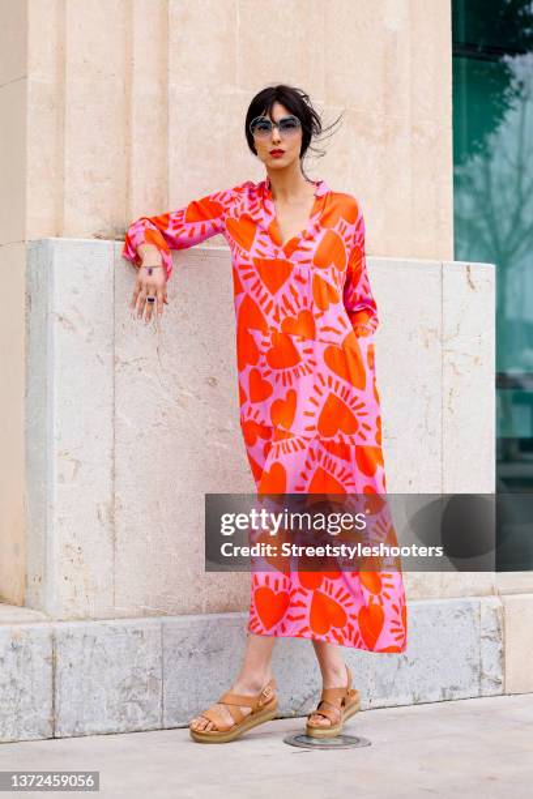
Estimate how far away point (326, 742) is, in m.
8.73
